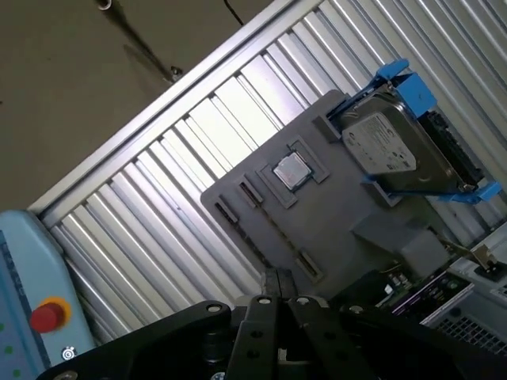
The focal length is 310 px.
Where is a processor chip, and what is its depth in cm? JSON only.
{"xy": [293, 170], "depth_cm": 35.4}
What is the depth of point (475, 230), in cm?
38.0
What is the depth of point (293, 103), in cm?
36.9
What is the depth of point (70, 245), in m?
0.375
